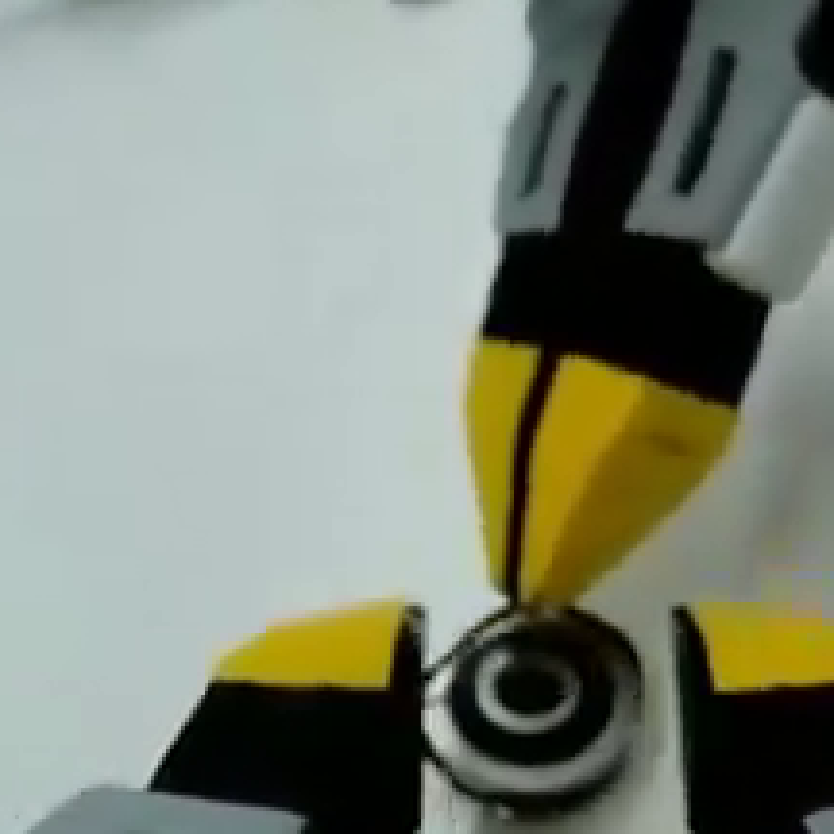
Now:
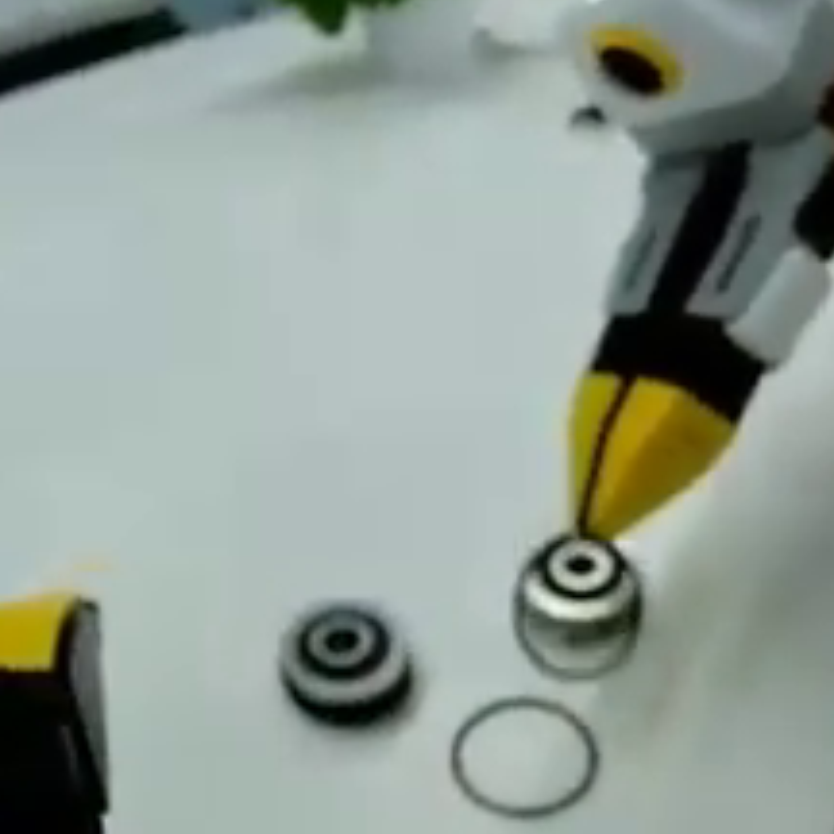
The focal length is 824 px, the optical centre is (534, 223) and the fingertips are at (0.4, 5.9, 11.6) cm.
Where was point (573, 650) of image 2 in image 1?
[540, 831]
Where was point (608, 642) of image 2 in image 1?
[593, 813]
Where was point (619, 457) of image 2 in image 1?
[558, 486]
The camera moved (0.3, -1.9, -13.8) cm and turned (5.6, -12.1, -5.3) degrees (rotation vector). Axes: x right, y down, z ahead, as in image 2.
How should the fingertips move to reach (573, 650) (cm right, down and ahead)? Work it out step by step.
In image 1: (540, 831)
Lens distortion: too large to triangulate
Depth ≈ 24.3 cm
Right of the camera ≈ 1.3 cm
Down from the camera ≈ 13.9 cm
From the fingertips = (right, down, depth) − fingertips = (1.3, 13.9, 24.3) − (0.4, 5.9, 11.6) = (0.9, 8.0, 12.7) cm
Is that point where the fingertips would close? no
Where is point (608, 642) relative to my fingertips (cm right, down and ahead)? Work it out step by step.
In image 1: (593, 813)
Lens distortion: too large to triangulate
Depth ≈ 24.5 cm
Right of the camera ≈ 2.4 cm
Down from the camera ≈ 13.8 cm
From the fingertips = (right, down, depth) − fingertips = (2.4, 13.8, 24.5) − (0.4, 5.9, 11.6) = (2.0, 7.9, 12.9) cm
Is that point where the fingertips would close? no
